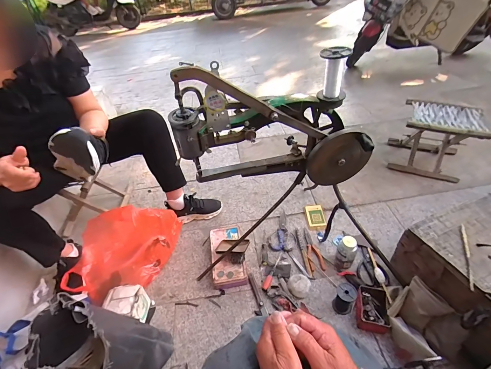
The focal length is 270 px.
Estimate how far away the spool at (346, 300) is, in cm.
80.3
